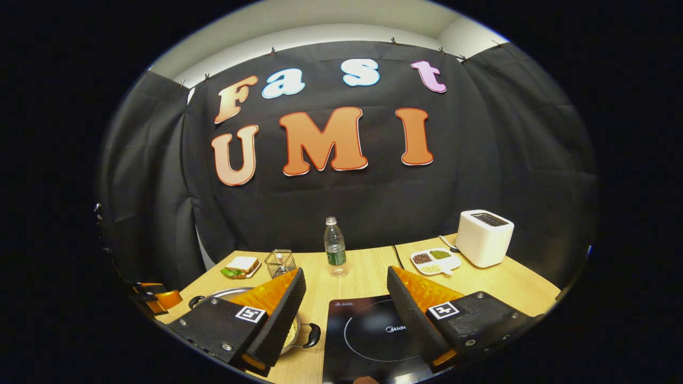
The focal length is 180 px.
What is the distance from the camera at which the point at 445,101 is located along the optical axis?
643 mm

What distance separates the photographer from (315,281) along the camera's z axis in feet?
1.592

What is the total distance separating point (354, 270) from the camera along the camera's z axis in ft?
1.767

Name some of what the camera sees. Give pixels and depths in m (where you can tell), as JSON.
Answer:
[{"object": "cooktop", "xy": [373, 330]}, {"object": "cable", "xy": [396, 252]}, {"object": "water bottle", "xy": [334, 253]}, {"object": "white toaster", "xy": [483, 237], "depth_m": 0.358}]

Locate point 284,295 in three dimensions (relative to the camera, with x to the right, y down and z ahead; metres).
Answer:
(-0.040, 0.077, 0.094)

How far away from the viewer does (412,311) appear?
0.235 ft

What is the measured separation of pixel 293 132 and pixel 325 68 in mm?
437

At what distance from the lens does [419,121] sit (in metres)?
0.669

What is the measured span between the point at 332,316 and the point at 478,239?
476mm

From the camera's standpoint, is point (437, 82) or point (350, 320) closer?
point (350, 320)

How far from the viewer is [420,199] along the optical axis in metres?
0.728

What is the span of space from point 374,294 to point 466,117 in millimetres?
1021

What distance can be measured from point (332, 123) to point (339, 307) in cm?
74.6

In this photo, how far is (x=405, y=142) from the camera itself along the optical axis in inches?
27.11

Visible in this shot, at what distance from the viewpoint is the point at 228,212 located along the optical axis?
2.485 feet

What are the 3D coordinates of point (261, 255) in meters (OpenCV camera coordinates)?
(-0.374, 0.309, 0.679)

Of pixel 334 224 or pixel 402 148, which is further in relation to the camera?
pixel 402 148
